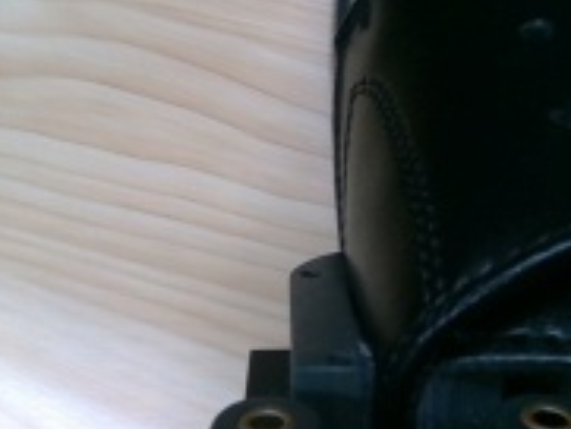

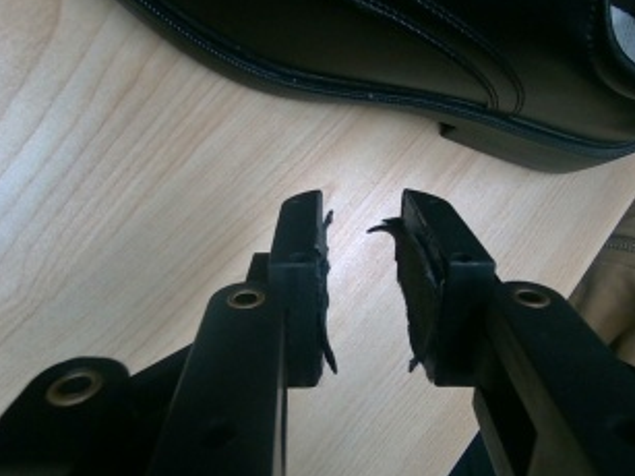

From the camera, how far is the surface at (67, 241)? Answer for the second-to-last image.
approx. 19.6 centimeters
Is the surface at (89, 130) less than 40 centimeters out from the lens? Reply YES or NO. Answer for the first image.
YES
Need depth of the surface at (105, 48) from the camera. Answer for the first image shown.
approx. 20.8 centimeters
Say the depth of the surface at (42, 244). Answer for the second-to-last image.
approx. 19.7 centimeters
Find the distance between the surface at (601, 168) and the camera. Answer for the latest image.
approx. 22.4 centimeters
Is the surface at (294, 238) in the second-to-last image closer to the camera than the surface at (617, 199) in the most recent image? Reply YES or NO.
YES
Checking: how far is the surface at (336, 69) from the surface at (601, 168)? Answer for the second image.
approx. 15.4 centimeters
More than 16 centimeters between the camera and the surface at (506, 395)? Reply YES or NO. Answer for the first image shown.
NO
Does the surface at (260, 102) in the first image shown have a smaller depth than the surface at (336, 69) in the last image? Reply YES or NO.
NO
